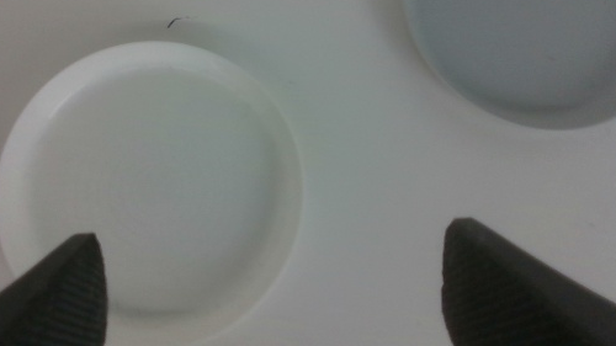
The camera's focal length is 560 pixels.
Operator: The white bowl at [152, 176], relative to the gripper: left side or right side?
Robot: Left
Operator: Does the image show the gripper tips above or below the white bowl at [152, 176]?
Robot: Below
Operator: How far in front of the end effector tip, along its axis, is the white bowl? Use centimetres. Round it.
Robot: Approximately 22 cm
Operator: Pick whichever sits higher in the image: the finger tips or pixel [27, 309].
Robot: The finger tips
